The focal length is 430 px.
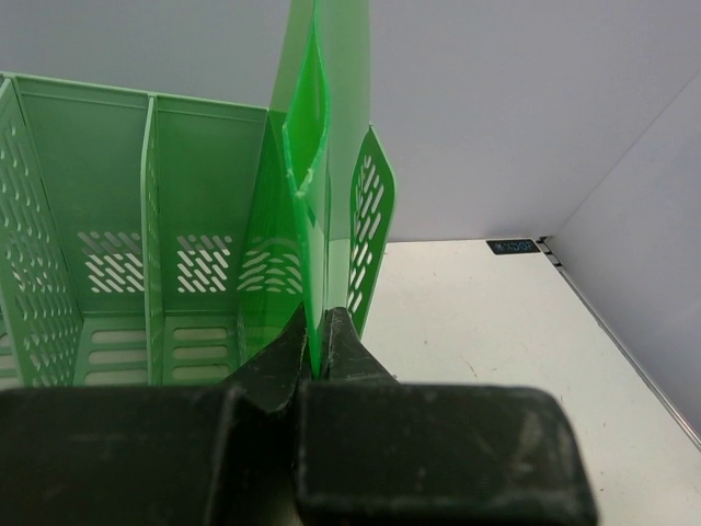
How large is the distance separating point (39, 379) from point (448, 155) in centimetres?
50.9

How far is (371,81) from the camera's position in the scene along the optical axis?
1.500 ft

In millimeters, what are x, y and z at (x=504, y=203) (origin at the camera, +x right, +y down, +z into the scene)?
(265, -104, 700)

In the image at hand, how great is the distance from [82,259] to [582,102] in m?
0.632

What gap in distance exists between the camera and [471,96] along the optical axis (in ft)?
1.684

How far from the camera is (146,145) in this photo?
10.75 inches

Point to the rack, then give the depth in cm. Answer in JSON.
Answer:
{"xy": [110, 219], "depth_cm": 36.5}

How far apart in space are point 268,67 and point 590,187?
1.996 ft

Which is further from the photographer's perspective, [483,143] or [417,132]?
[483,143]

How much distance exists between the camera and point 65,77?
14.22 inches

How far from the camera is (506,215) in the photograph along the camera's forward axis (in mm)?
727

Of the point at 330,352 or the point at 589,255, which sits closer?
the point at 330,352

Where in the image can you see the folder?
(307, 164)

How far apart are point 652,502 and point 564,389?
147 millimetres

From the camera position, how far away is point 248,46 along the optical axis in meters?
0.389

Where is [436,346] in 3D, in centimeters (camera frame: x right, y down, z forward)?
(12.3, 10.4, 56.3)

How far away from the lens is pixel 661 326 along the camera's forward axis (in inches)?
26.03

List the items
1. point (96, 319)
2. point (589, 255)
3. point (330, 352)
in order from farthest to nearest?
point (589, 255), point (96, 319), point (330, 352)

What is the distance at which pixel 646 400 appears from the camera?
1.964ft
